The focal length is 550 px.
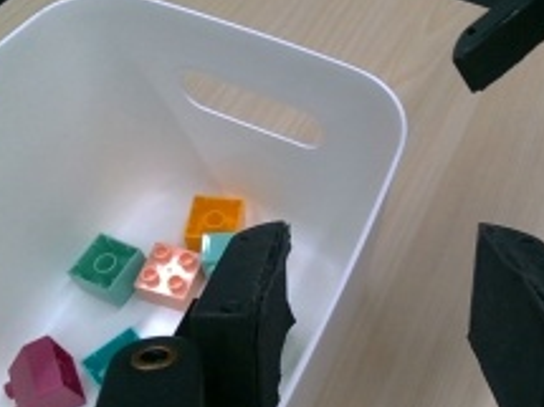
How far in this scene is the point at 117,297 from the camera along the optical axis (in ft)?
1.08

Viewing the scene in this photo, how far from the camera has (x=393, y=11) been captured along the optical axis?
1.620ft

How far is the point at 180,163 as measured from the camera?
14.19 inches

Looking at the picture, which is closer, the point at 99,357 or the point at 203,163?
the point at 99,357

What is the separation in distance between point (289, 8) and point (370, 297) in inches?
11.28

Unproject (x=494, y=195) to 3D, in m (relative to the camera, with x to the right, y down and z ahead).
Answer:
(0.158, -0.006, 0.375)

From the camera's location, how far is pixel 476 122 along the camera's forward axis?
41.5 cm

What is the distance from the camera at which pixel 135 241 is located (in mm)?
361

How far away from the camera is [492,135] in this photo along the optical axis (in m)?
0.41

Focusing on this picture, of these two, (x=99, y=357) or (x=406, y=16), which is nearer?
(x=99, y=357)

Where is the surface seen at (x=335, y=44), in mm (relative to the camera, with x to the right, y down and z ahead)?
(55, -134, 472)

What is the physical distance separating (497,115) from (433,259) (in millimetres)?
145

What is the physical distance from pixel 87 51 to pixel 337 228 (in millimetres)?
163

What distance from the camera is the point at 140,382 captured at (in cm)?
6.6

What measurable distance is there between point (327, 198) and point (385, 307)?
8.0 centimetres

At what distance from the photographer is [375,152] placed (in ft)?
0.84

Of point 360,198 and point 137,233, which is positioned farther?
point 137,233
